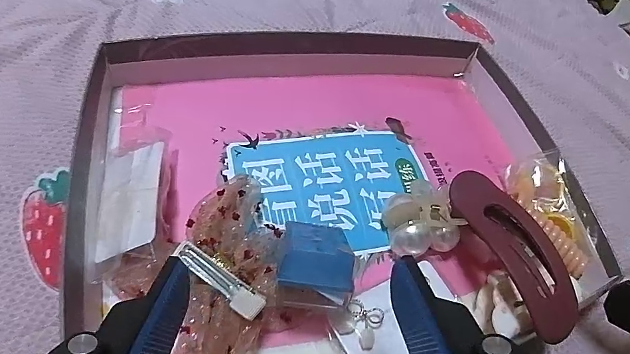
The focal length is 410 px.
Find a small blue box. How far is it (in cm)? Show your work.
Location: (319, 260)
Edges: (283, 252), (354, 265)
Apparent size = sqrt((354 - 283)**2 + (265 - 252)**2) = 72 px
Real size ~ 3.0 cm
Distance = focal length * real size / apparent size = 410 * 3.0 / 72 = 17.1 cm
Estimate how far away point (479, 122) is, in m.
0.307
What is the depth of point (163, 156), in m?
0.213
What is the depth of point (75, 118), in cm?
24.0
